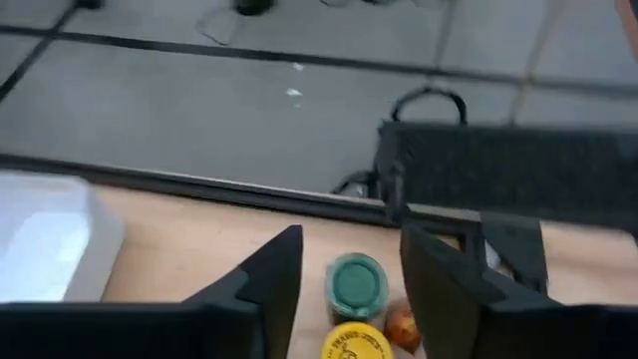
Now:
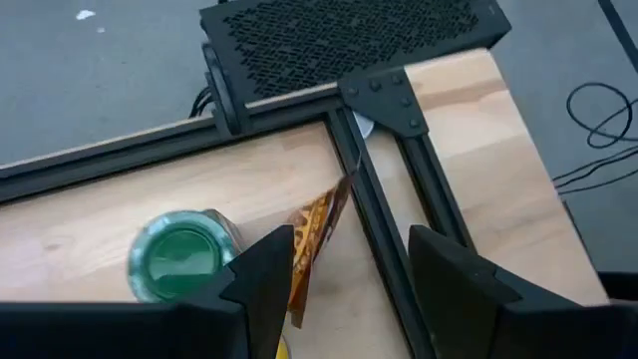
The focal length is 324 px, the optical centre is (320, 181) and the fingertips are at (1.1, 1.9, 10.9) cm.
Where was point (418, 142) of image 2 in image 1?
[534, 286]
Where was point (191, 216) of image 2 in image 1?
[369, 259]
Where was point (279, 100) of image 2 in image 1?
[433, 212]
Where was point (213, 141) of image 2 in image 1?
[379, 221]
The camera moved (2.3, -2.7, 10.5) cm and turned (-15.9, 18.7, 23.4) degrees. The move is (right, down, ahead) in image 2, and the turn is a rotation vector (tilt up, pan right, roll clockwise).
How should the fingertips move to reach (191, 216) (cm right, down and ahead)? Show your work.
Match in image 1: (369, 259)
Lens distortion: small
With the camera's turn undone = (369, 259) rotated by (15.9, -18.7, -23.4) degrees = (273, 165)
Shift in x = 273 - 191 = 82 px
Pixels from centre = 273 - 320 = -47 px
Depth = (focal length * move right - pixels from centre * move ahead) / shift = (324 * 2.3 - (-47) * 10.5) / 82 = (745.2 - (-493.5)) / 82 = 1238.7 / 82 = 15.1 cm
Right of the camera = (x - centre x) * depth / focal length = (191 - 320) * 15.1 / 324 = -6.0 cm
Down from the camera = (y - centre y) * depth / focal length = (216 - 181) * 15.1 / 324 = 1.6 cm
Offset = (right, down, depth) - fingertips = (-6.0, 1.6, 15.1) - (1.1, 1.9, 10.9) = (-7.1, -0.3, 4.2) cm
Between the fingers? no
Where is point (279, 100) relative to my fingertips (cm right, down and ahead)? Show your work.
Match in image 1: (433, 212)
Lens distortion: small
With the camera's turn undone = (433, 212) rotated by (15.9, -18.7, -23.4) degrees = (311, 99)
Shift in x = 311 - 279 = 32 px
Pixels from centre = 311 - 320 = -9 px
Depth = (focal length * move right - pixels from centre * move ahead) / shift = (324 * 2.3 - (-9) * 10.5) / 32 = (745.2 - (-94.5)) / 32 = 839.7 / 32 = 26.2 cm
Right of the camera = (x - centre x) * depth / focal length = (279 - 320) * 26.2 / 324 = -3.3 cm
Down from the camera = (y - centre y) * depth / focal length = (100 - 181) * 26.2 / 324 = -6.5 cm
Offset = (right, down, depth) - fingertips = (-3.3, -6.5, 26.2) - (1.1, 1.9, 10.9) = (-4.4, -8.4, 15.3) cm
Between the fingers? no
